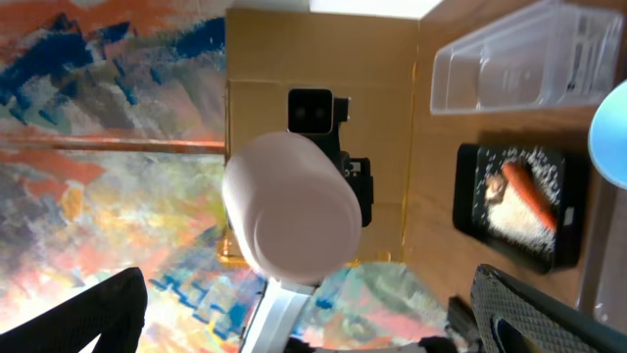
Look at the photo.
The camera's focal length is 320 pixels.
forward reach from the jaw tips to the blue plate at [608, 128]: 28 centimeters.
the blue plate at [608, 128] lateral offset from the fingertips: Right: 34 centimeters.
